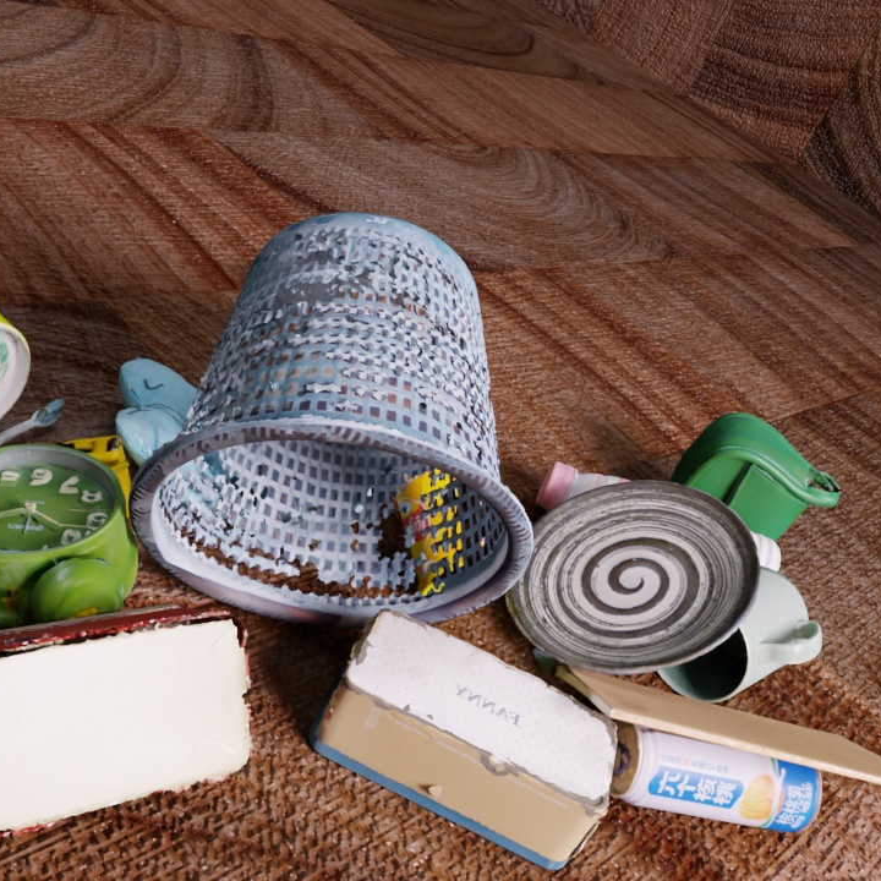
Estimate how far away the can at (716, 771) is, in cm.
71.5
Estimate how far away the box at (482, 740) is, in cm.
66.0
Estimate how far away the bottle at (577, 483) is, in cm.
91.9
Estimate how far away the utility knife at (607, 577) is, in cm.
83.8
